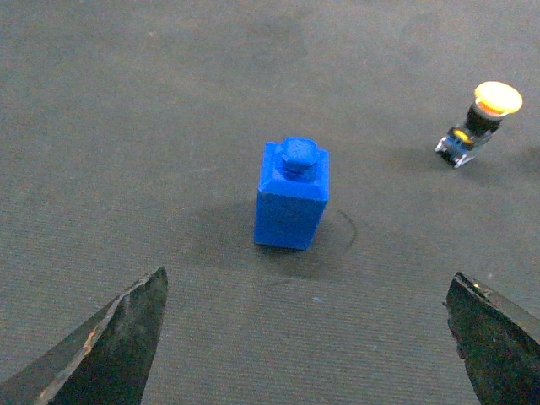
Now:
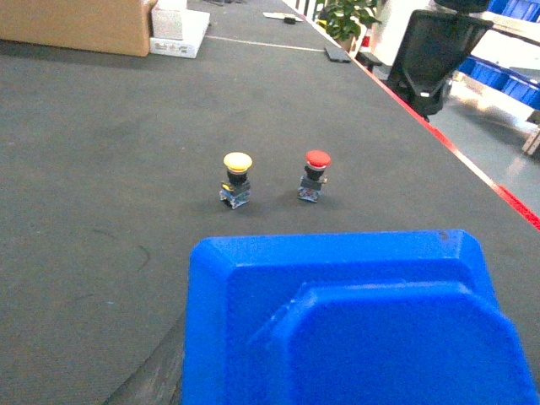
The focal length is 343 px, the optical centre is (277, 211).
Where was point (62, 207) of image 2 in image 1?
[227, 135]
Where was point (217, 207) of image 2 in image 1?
[431, 162]
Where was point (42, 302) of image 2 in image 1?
[227, 282]
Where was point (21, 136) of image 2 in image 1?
[163, 25]
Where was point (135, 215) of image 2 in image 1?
hidden
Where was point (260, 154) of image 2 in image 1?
[469, 83]
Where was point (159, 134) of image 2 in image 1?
[328, 38]
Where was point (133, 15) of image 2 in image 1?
out of view
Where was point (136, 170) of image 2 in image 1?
[310, 89]
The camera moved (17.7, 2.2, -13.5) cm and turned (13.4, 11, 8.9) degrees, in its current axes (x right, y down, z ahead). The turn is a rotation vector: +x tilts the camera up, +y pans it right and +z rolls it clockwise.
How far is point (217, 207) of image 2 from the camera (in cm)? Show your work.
Same point in image 1: (431, 162)
Lens distortion: small
Without the rotation = (431, 162) rotated by (-13.4, -11, -8.9) degrees = (353, 226)
Parallax in x = 353 − 217 = 136 px
Pixels from centre = 353 − 277 = 76 px
Depth = (focal length × move right − pixels from centre × move ahead) ÷ parallax = (343 × 17.7 − 76 × (-13.5)) ÷ 136 = (6071.1 − (-1026)) ÷ 136 = 7097.1 ÷ 136 = 52.2 cm
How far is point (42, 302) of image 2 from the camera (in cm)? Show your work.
Same point in image 1: (227, 282)
Lens distortion: small
Without the rotation = (227, 282) rotated by (-13.4, -11, -8.9) degrees = (170, 391)
Parallax in x = 170 − 42 = 128 px
Pixels from centre = 170 − 277 = -107 px
Depth = (focal length × move right − pixels from centre × move ahead) ÷ parallax = (343 × 17.7 − (-107) × (-13.5)) ÷ 128 = (6071.1 − 1444.5) ÷ 128 = 4626.6 ÷ 128 = 36.1 cm
